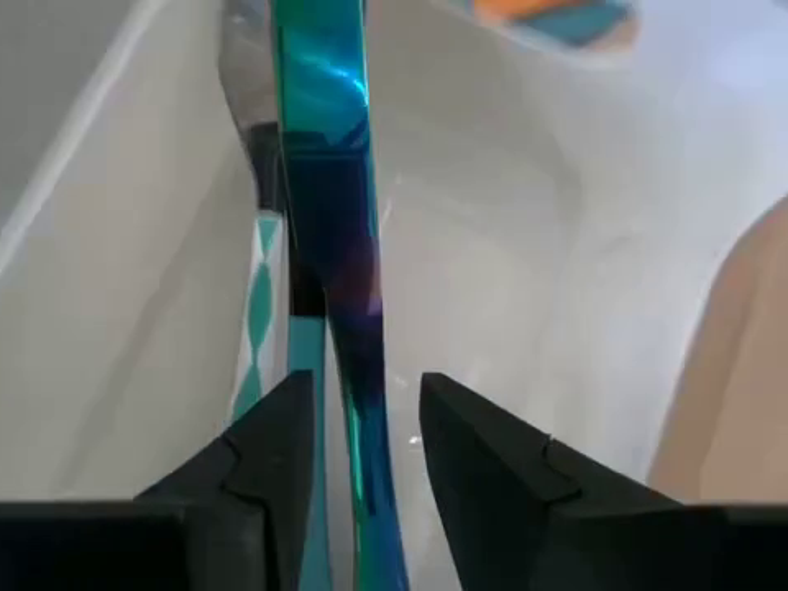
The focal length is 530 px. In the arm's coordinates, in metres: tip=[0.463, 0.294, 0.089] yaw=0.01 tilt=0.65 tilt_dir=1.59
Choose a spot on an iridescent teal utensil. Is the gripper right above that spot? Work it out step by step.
Iridescent teal utensil: at (342, 247)
Spot straight below the gripper: (367, 398)
Gap right in the image ≈ -0.006 m
Gap up in the image ≈ 0.031 m
Image right, in the arm's axes = (cos(yaw), sin(yaw)) = (cos(0.01), sin(0.01)) = (1.000, 0.010)
Image up, in the arm's axes = (-sin(yaw), cos(yaw)) = (-0.010, 1.000)
Move = gap right × image right + gap up × image up = -0.006 × (1.000, 0.010) + 0.031 × (-0.010, 1.000) = (-0.006, 0.031) m
Target = tip + move = (0.463, 0.294) + (-0.006, 0.031) = (0.457, 0.325) m
Distance to move = √((-0.006)² + 0.031²) = 0.032 m
Lined up (within 0.02 m)? 0.032 ≥ 0.02, so no
